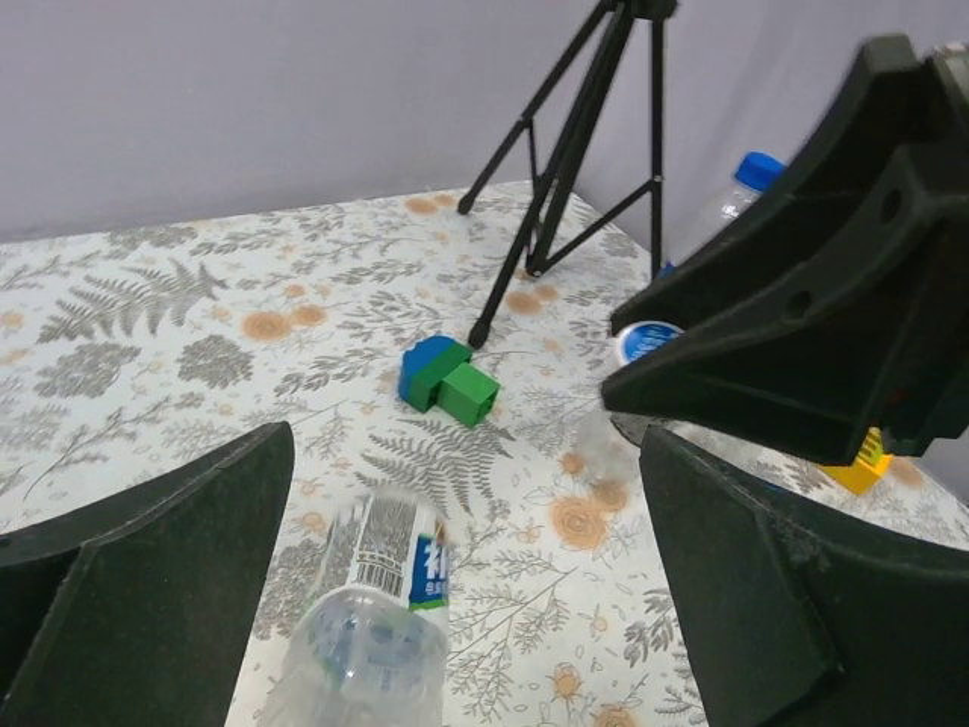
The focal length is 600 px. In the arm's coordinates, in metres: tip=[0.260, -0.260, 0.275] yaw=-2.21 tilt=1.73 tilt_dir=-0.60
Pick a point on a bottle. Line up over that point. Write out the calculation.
Bottle: pixel (365, 659)
Spot straight below the gripper: (378, 683)
Offset right in the picture ~ -0.008 m
Offset up in the picture ~ 0.008 m
Picture right, in the arm's axes = (cos(yaw), sin(yaw)) = (cos(-2.21), sin(-2.21)) = (-0.597, -0.803)
Picture up, in the arm's axes = (-sin(yaw), cos(yaw)) = (0.803, -0.597)
Move = offset right * picture right + offset up * picture up = -0.008 * (-0.597, -0.803) + 0.008 * (0.803, -0.597) = (0.011, 0.002) m
New position = tip + move = (0.260, -0.260) + (0.011, 0.002) = (0.271, -0.258) m
Distance to move = sqrt(0.011**2 + 0.002**2) = 0.011 m
Already lined up (within 0.02 m)? 0.011 < 0.02, so yes
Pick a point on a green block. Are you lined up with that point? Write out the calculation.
Green block: pixel (470, 393)
Spot straight below the gripper: (378, 683)
Offset right in the picture ~ 0.049 m
Offset up in the picture ~ 0.249 m
Picture right, in the arm's axes = (cos(yaw), sin(yaw)) = (cos(-2.21), sin(-2.21)) = (-0.597, -0.803)
Picture up, in the arm's axes = (-sin(yaw), cos(yaw)) = (0.803, -0.597)
Move = offset right * picture right + offset up * picture up = 0.049 * (-0.597, -0.803) + 0.249 * (0.803, -0.597) = (0.171, -0.188) m
New position = tip + move = (0.260, -0.260) + (0.171, -0.188) = (0.431, -0.448) m
Distance to move = sqrt(0.171**2 + (-0.188)**2) = 0.254 m
Lined up (within 0.02 m)? 0.254 >= 0.02, so no
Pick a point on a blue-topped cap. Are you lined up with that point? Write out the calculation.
Blue-topped cap: pixel (759, 170)
Spot straight below the gripper: (378, 683)
Offset right in the picture ~ 0.209 m
Offset up in the picture ~ 0.309 m
Picture right, in the arm's axes = (cos(yaw), sin(yaw)) = (cos(-2.21), sin(-2.21)) = (-0.597, -0.803)
Picture up, in the arm's axes = (-sin(yaw), cos(yaw)) = (0.803, -0.597)
Move = offset right * picture right + offset up * picture up = 0.209 * (-0.597, -0.803) + 0.309 * (0.803, -0.597) = (0.123, -0.352) m
New position = tip + move = (0.260, -0.260) + (0.123, -0.352) = (0.383, -0.612) m
Distance to move = sqrt(0.123**2 + (-0.352)**2) = 0.373 m
Lined up (within 0.02 m)? 0.373 >= 0.02, so no
